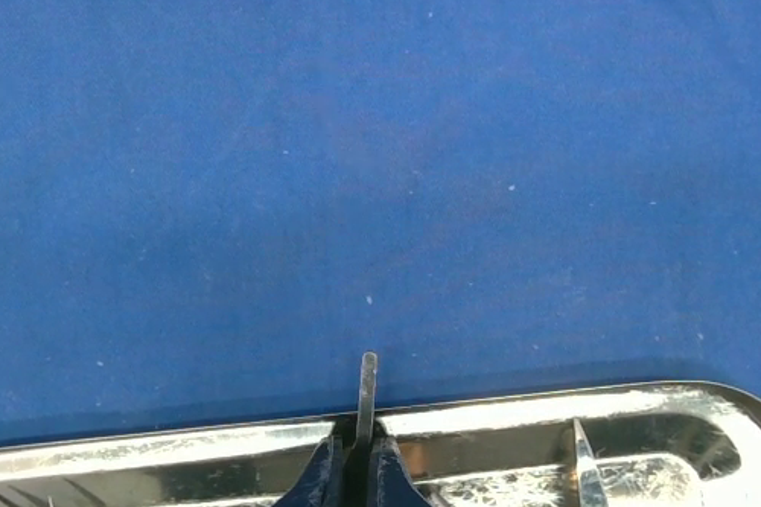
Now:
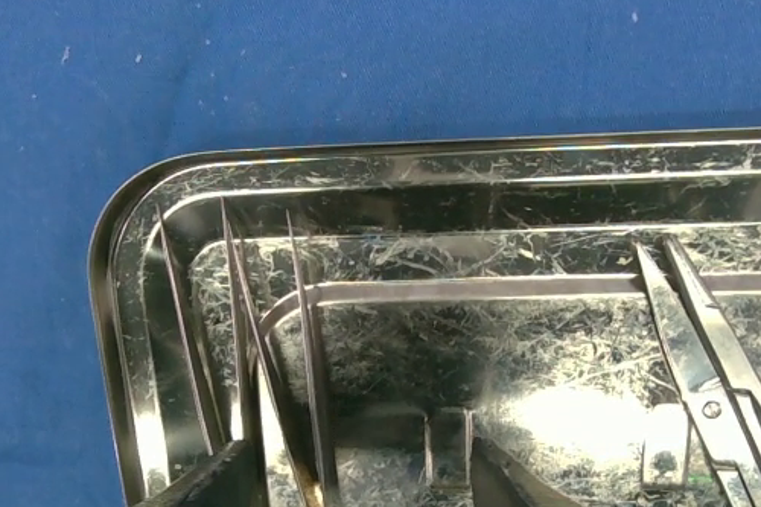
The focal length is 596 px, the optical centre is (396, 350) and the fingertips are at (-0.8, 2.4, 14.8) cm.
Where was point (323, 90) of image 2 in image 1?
[81, 378]
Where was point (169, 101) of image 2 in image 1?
out of view
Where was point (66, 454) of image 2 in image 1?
out of view
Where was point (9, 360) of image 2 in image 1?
out of view
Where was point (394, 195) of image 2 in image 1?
[161, 472]
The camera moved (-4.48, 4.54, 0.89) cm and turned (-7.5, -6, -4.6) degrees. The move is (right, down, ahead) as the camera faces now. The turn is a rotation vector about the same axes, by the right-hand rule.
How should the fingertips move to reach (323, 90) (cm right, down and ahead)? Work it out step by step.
Same point in image 1: (81, 378)
Lens distortion: small
Corrected for the turn = (81, 378) rotated by (7.5, 6, 4.6) degrees = (157, 278)
Shift in y = 278 - 90 = 188 px
Pixels from centre = 278 - 350 = -72 px
Depth = (focal length * move down - pixels from centre * move ahead) / shift = (596 * 4.54 - (-72) * 0.89) / 188 = (2705.84 - (-64.08)) / 188 = 2769.92 / 188 = 14.7 cm
Right of the camera = (x - centre x) * depth / focal length = (323 - 396) * 14.7 / 596 = -1.8 cm
Down from the camera = (y - centre y) * depth / focal length = (90 - 350) * 14.7 / 596 = -6.4 cm
Offset = (right, down, depth) - fingertips = (-1.8, -6.4, 14.7) - (-0.8, 2.4, 14.8) = (-1.0, -8.8, -0.1) cm
If I closed now, would that point be between the fingertips? no
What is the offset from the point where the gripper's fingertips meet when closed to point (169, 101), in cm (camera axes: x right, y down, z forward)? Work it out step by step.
Same point in image 1: out of view, so can't triangulate
Depth: about 14.9 cm
Right of the camera = (x - centre x) * depth / focal length = (169 - 396) * 14.9 / 596 = -5.7 cm
Down from the camera = (y - centre y) * depth / focal length = (101 - 350) * 14.9 / 596 = -6.2 cm
Offset = (right, down, depth) - fingertips = (-5.7, -6.2, 14.9) - (-0.8, 2.4, 14.8) = (-4.9, -8.6, 0.1) cm
If I closed now, would that point be between the fingertips? no
